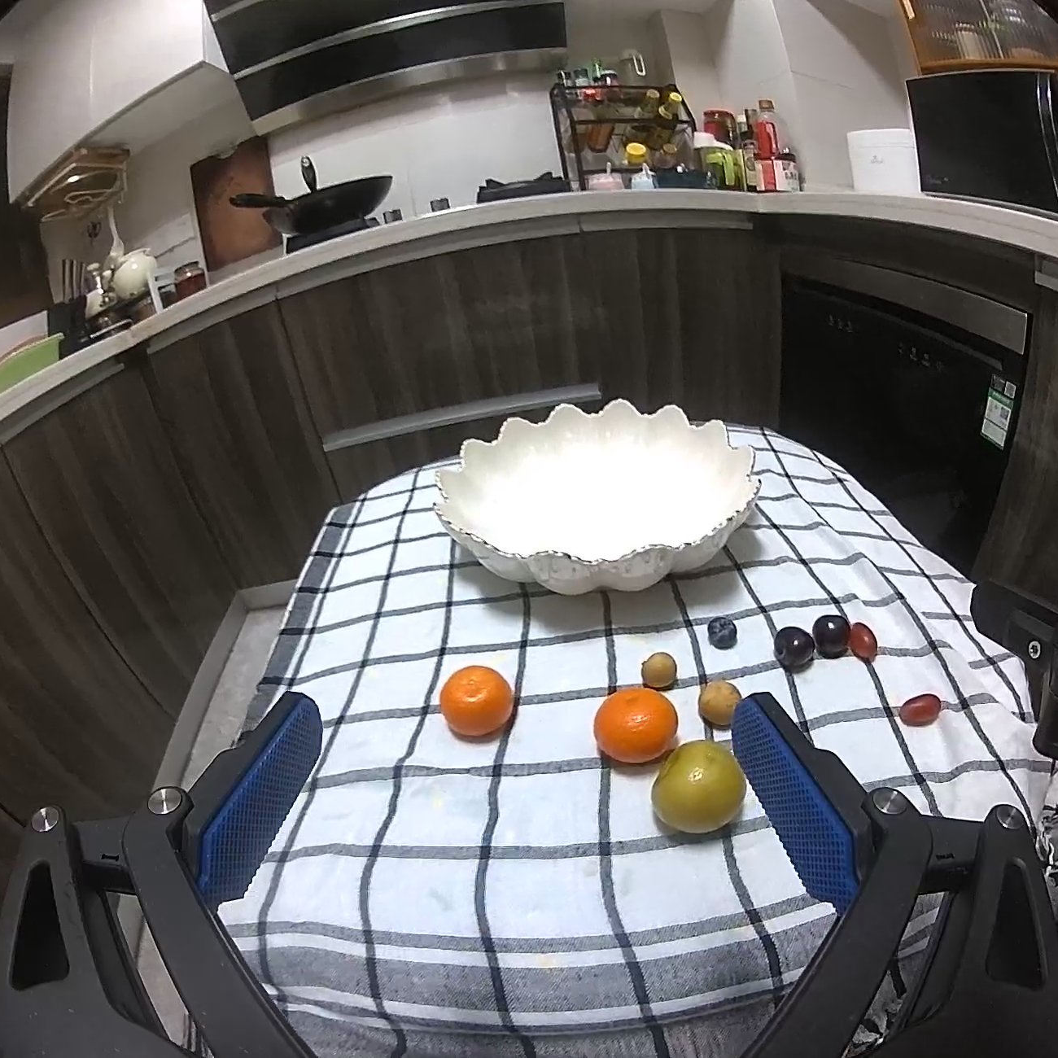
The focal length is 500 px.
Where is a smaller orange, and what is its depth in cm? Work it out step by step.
Position in the image: (475, 699)
Edges: (439, 701), (513, 701)
Span in the image = 513 - 439 = 74 px
Real span ≈ 4.4 cm
Depth = focal length * real span / span in the image = 500 * 4.4 / 74 = 29.7 cm
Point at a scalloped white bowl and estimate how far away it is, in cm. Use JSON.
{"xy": [615, 497], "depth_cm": 49.5}
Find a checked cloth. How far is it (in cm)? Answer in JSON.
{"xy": [443, 894], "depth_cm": 21.2}
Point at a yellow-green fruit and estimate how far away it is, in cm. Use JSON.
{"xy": [719, 696], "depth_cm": 26.8}
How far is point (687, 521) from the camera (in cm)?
44.4
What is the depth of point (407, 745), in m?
0.296
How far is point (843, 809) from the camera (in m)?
0.063
